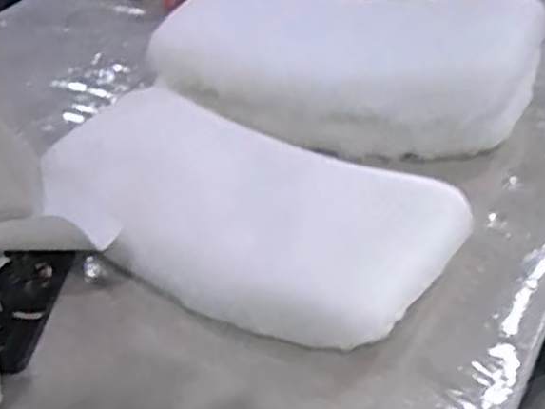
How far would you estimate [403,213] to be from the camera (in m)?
0.670

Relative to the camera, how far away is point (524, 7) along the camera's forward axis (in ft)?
2.778

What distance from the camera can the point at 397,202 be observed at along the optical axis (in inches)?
26.73

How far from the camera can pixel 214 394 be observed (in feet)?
2.105

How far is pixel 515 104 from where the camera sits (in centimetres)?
80.5

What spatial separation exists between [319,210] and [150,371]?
21.5 cm

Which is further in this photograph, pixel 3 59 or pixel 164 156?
pixel 3 59

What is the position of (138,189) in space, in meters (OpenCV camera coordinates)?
(-0.139, -0.015, 0.774)

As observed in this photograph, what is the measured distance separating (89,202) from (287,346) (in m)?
0.259

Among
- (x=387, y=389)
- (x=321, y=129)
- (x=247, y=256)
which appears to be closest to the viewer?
(x=387, y=389)

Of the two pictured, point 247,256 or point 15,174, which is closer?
point 15,174

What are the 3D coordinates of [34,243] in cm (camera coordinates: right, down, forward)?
(-17.6, 2.9, 55.7)

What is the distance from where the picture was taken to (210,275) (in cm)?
72.6

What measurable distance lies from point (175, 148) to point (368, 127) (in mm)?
215

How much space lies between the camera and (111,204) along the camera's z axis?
0.764 metres

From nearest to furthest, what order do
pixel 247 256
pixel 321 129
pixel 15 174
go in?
pixel 15 174, pixel 247 256, pixel 321 129

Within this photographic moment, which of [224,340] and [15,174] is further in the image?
[224,340]

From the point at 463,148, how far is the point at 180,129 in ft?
1.012

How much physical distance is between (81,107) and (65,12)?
0.270 meters

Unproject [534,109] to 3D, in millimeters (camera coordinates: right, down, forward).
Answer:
(332, -120, 935)

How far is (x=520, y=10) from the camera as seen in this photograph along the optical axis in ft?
2.778

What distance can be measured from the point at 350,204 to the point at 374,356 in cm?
14.2

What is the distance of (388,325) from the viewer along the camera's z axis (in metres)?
0.625
